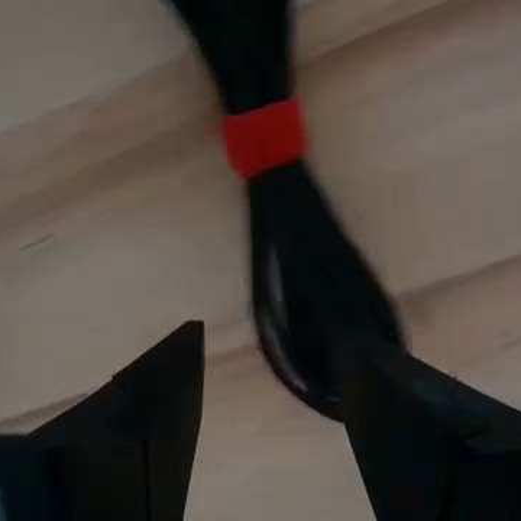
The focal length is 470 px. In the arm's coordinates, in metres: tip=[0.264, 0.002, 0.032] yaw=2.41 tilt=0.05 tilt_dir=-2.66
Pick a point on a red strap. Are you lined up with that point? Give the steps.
Red strap: pixel (264, 132)
Going straight down, the gripper lands at: (262, 298)
Gap right in the image ≈ -0.001 m
Gap up in the image ≈ 0.047 m
Image right, in the arm's axes = (cos(yaw), sin(yaw)) = (cos(2.41), sin(2.41)) = (-0.744, 0.668)
Image up, in the arm's axes = (-sin(yaw), cos(yaw)) = (-0.668, -0.744)
Move = gap right * image right + gap up * image up = -0.001 * (-0.744, 0.668) + 0.047 * (-0.668, -0.744) = (-0.031, -0.036) m
New position = tip + move = (0.264, 0.002) + (-0.031, -0.036) = (0.233, -0.034) m
Distance to move = sqrt((-0.031)^2 + (-0.036)^2) = 0.048 m
Lined up (within 0.02 m)? 0.048 >= 0.02, so no
